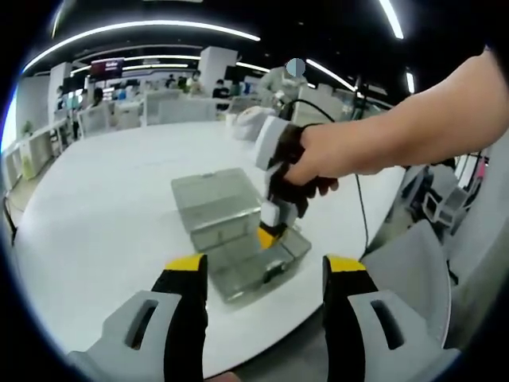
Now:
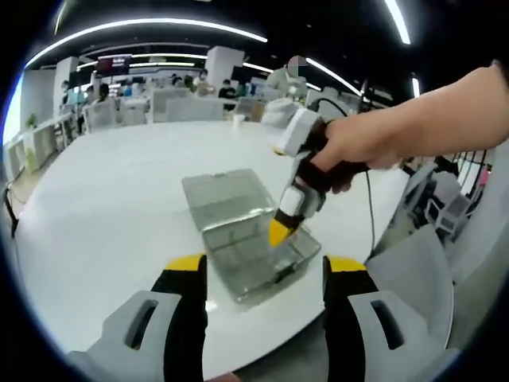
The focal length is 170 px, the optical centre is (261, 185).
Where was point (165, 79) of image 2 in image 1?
[158, 82]
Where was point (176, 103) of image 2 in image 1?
[168, 105]
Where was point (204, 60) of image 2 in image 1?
[197, 61]
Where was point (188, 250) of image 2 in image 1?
[179, 251]
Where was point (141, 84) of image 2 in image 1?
[136, 87]
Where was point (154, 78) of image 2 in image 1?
[148, 80]
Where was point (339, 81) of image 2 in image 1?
[333, 78]
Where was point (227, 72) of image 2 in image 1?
[220, 72]
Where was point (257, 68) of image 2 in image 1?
[251, 67]
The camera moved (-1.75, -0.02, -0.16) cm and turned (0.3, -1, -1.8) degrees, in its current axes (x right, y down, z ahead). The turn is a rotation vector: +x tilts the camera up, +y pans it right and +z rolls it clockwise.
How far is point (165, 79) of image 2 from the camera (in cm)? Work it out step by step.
Match in image 1: (158, 82)
Lens distortion: too large to triangulate
Depth ~ 338.6 cm
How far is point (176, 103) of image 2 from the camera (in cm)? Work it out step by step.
Match in image 1: (168, 105)
Lens distortion: too large to triangulate
Depth ~ 95.2 cm
